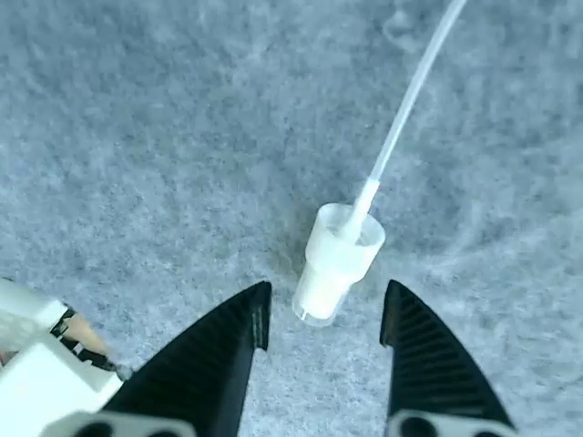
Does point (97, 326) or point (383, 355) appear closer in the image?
point (383, 355)

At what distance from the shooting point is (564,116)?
11.8 centimetres

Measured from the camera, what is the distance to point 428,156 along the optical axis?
131 millimetres

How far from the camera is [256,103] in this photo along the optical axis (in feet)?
0.442

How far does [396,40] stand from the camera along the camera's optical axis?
0.386 ft

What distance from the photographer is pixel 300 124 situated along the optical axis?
0.135 m

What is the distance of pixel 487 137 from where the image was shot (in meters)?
0.125

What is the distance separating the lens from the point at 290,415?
0.698 ft

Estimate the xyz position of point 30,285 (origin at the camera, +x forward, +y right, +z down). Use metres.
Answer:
(0.202, -0.133, 0.033)

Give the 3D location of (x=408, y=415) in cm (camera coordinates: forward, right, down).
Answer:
(7.7, 2.0, 3.7)

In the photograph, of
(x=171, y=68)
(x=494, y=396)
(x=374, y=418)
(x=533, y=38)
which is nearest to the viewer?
(x=494, y=396)

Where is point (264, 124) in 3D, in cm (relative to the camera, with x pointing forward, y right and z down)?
(13.8, -1.2, -3.2)

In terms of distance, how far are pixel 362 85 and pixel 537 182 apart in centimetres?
6.3

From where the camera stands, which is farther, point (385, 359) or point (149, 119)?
point (385, 359)

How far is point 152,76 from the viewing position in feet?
0.451

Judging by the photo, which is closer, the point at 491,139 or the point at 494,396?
the point at 494,396

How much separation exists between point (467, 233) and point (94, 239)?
15.2 cm

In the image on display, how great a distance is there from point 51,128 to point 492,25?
0.154 meters

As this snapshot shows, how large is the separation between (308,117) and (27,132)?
111mm

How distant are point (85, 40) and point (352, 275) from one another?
11.9 cm

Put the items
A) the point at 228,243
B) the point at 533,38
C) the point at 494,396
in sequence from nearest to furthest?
the point at 494,396 → the point at 533,38 → the point at 228,243

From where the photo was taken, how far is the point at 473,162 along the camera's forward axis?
0.424ft
